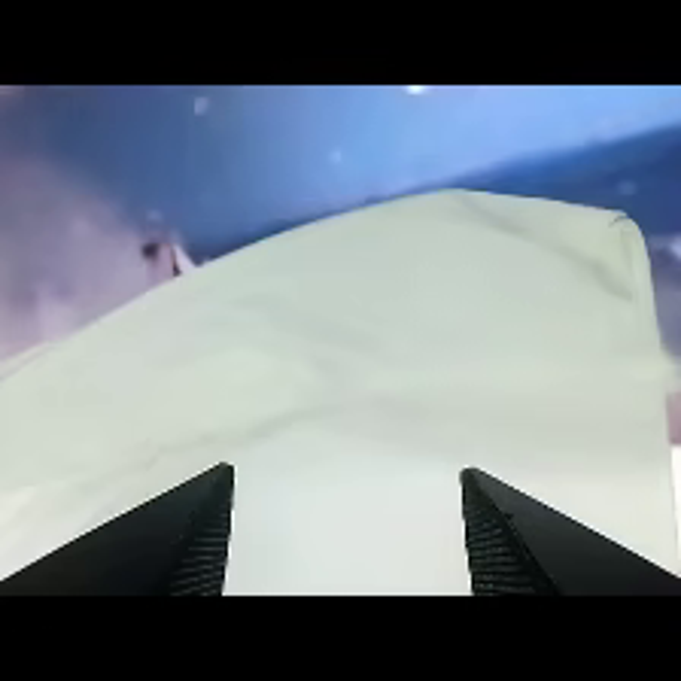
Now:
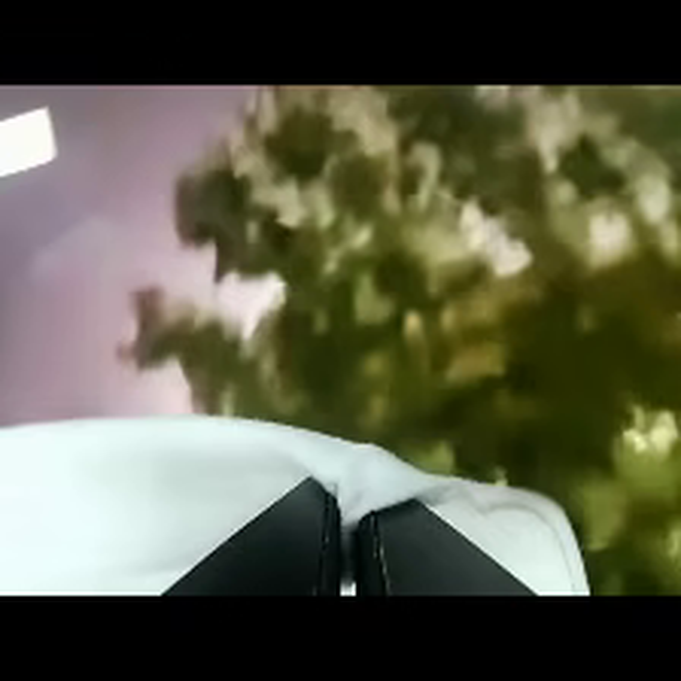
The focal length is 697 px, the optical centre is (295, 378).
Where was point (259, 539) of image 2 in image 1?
on the gripper
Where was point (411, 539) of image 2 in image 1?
on the gripper
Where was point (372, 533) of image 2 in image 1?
on the gripper
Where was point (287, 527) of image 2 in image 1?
on the gripper
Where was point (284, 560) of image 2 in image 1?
on the gripper
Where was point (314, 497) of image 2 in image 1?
on the gripper
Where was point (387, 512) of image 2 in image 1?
on the gripper
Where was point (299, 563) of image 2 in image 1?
on the gripper
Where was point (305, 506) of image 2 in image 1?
on the gripper
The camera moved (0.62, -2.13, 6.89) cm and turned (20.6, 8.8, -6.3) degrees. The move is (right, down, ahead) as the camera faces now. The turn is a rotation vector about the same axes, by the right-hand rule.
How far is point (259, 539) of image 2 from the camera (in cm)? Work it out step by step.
In image 1: it moves with the camera, so can't triangulate
Estimated depth ~ 11.8 cm
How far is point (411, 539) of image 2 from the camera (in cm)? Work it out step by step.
In image 1: it moves with the camera, so can't triangulate
Estimated depth ~ 11.9 cm
